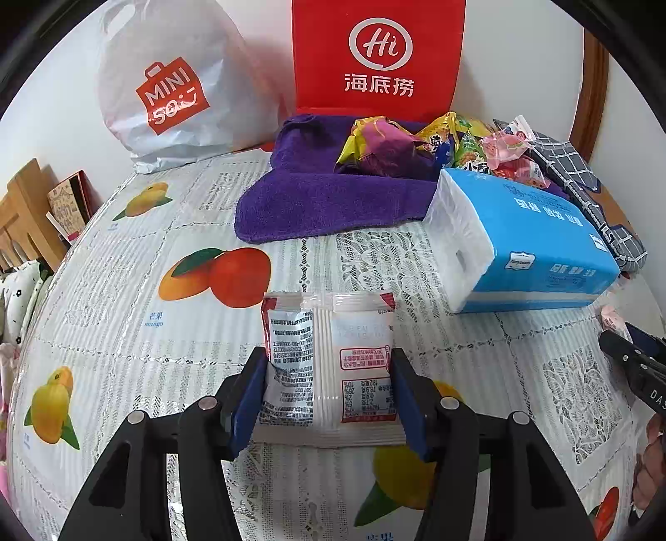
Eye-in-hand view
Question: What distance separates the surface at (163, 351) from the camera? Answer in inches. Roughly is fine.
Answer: 5 inches.

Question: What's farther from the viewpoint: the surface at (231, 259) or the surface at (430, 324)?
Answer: The surface at (231, 259).

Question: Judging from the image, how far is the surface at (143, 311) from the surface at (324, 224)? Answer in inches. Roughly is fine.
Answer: 6 inches.

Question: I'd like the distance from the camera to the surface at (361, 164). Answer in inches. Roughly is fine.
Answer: 9 inches.

